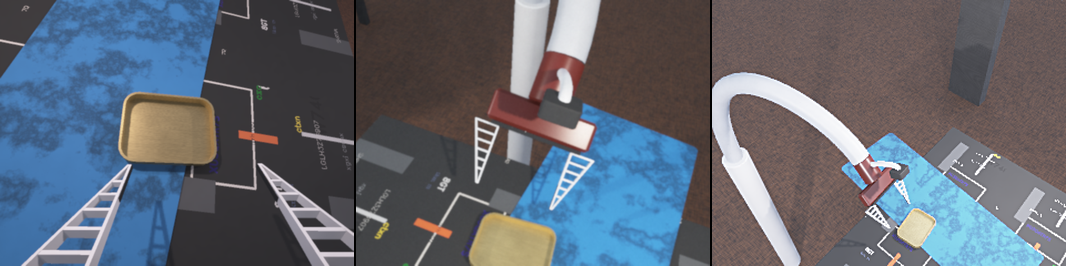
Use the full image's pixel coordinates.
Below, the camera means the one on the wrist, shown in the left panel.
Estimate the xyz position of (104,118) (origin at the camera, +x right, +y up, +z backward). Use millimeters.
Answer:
(-87, 18, -211)

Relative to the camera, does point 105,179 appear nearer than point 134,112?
Yes

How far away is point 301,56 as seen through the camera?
304 millimetres

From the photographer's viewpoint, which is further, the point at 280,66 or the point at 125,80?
the point at 280,66

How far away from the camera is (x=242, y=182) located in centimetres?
21.4

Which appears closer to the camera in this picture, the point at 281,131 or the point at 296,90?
the point at 281,131

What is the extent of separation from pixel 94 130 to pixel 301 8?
44.8 centimetres

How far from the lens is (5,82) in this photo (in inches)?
8.12

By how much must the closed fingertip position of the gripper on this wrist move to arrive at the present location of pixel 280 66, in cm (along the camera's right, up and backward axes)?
(15.7, 13.7, -13.8)

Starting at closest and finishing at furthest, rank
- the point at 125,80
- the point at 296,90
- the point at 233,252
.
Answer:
1. the point at 233,252
2. the point at 125,80
3. the point at 296,90

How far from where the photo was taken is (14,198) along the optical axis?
17.0cm

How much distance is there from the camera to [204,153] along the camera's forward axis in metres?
0.212

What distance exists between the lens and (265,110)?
255 millimetres

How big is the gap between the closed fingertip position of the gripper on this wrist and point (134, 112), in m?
0.109

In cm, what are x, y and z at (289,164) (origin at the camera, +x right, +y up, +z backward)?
(15.0, -4.1, -23.2)

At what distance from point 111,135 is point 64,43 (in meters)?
0.148

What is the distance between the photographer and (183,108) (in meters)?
0.229

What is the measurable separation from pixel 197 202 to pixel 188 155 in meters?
0.054

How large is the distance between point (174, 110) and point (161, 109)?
0.016 metres

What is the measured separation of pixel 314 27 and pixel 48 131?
477 mm

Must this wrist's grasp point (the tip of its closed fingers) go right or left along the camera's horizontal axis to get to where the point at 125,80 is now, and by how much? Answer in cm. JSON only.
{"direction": "left", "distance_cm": 8.3}

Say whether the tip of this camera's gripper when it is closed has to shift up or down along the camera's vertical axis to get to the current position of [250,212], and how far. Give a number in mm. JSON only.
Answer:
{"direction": "down", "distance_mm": 64}

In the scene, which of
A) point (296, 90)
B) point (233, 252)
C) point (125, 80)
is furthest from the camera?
point (296, 90)

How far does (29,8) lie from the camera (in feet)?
0.816

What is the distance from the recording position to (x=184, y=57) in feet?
0.855

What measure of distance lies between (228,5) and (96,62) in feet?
0.850

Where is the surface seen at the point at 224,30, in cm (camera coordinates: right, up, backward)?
(8.1, 17.4, -29.6)
